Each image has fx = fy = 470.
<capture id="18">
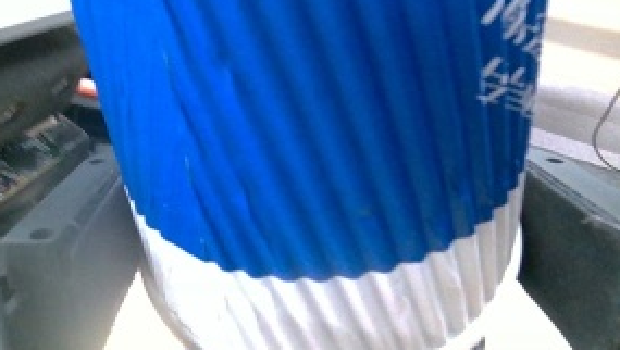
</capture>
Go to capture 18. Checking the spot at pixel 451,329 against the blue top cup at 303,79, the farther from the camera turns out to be the spot at pixel 451,329.
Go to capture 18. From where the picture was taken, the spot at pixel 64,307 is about 6.4 centimeters away.
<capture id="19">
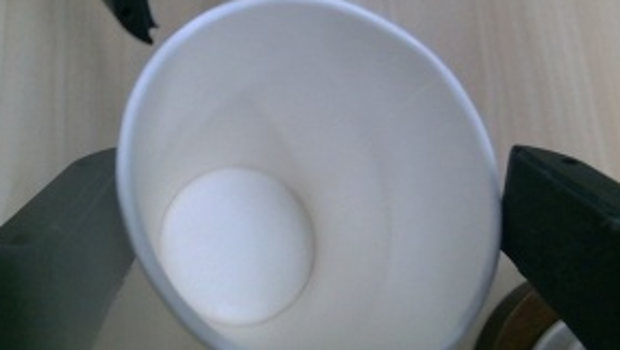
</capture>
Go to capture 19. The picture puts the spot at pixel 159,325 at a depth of 16.8 centimeters.
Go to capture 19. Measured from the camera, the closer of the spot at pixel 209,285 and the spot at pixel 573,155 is the spot at pixel 209,285.
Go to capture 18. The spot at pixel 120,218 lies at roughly 7.6 centimeters from the camera.
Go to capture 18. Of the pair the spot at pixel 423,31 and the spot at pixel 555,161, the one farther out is the spot at pixel 555,161.
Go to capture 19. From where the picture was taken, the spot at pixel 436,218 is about 10.1 centimeters away.
